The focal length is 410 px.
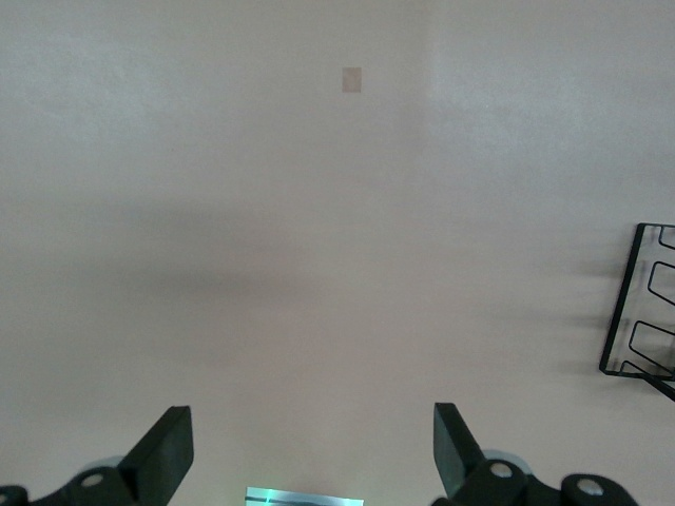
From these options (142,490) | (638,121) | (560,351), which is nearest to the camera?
(142,490)

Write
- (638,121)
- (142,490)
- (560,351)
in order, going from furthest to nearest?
(560,351) > (638,121) > (142,490)

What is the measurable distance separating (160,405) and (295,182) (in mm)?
410

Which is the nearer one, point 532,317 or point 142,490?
point 142,490

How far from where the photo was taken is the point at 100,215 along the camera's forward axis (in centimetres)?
56.8

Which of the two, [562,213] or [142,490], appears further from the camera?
[562,213]

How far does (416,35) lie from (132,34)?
35.6 cm

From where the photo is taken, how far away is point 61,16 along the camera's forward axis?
1.665ft

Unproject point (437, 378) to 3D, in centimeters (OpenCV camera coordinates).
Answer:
(14.6, 18.4, 61.7)

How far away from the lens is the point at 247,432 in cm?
64.7

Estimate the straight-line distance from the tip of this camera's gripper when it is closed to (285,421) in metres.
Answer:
0.520

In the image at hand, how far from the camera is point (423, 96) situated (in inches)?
20.47

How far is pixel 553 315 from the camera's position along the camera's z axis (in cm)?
58.8

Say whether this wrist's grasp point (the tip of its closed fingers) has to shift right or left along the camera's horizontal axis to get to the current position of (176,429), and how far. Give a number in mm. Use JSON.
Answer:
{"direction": "left", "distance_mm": 45}

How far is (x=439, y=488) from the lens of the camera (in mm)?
665

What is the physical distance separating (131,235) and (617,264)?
0.685m

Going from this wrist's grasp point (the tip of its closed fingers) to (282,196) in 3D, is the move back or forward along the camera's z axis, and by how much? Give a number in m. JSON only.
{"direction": "forward", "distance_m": 0.392}

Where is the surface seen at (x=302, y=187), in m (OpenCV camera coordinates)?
(-0.052, -0.095, 0.552)

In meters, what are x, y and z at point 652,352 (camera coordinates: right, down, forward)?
(0.460, 0.140, 0.598)

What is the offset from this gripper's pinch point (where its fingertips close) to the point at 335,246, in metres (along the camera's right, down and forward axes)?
(0.004, -0.078, 0.406)

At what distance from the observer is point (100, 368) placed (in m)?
0.626

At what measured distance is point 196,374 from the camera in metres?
0.625

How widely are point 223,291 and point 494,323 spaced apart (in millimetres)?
396

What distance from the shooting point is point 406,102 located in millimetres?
523

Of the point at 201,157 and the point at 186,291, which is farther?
the point at 186,291

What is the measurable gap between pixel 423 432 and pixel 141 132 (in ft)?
1.971

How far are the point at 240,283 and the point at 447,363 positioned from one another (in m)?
0.327
